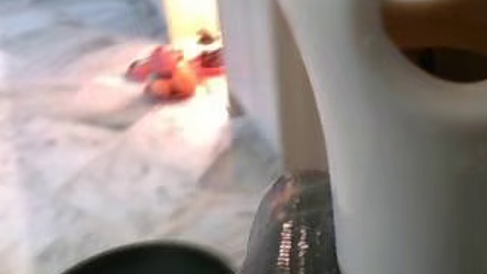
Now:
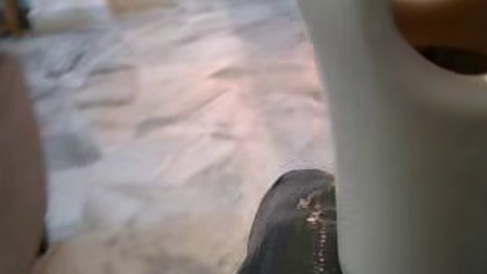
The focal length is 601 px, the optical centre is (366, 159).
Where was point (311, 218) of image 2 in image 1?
on the gripper
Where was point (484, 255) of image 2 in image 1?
on the gripper
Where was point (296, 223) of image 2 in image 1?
on the gripper
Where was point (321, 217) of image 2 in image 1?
on the gripper
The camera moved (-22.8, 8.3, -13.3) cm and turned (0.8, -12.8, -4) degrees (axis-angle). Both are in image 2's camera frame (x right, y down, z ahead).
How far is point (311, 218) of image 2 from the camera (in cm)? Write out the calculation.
Match in image 1: it moves with the camera, so can't triangulate
Estimated depth ~ 7.3 cm
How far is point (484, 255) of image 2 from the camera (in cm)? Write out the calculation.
Match in image 1: it moves with the camera, so can't triangulate
Estimated depth ~ 6.2 cm
